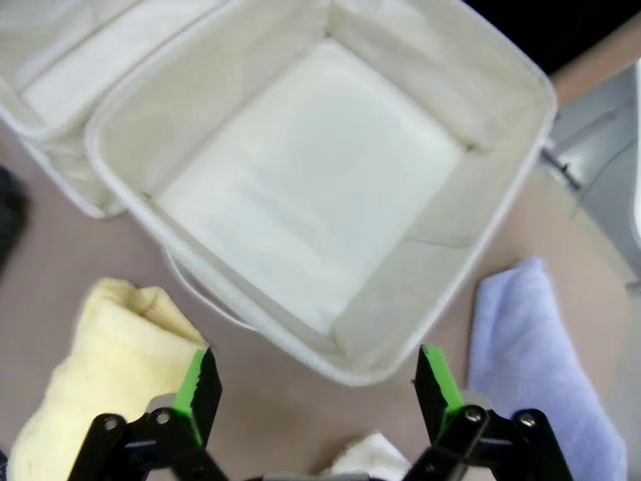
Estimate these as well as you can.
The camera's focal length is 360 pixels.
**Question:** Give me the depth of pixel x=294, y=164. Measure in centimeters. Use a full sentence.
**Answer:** The camera sees pixel x=294, y=164 at a depth of 32.0 cm.

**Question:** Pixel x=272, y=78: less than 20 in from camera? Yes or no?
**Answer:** yes

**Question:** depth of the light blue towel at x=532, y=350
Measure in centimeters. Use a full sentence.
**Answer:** The light blue towel at x=532, y=350 lies at roughly 24.9 cm from the camera.

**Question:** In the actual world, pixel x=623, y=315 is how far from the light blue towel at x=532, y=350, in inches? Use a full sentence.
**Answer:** The real-world distance between pixel x=623, y=315 and the light blue towel at x=532, y=350 is approximately 11.3 in.

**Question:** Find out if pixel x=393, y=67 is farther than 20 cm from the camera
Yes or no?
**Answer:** yes

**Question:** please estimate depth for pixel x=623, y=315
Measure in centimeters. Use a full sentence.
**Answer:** From the viewpoint of this photo, pixel x=623, y=315 is 37.8 cm away.

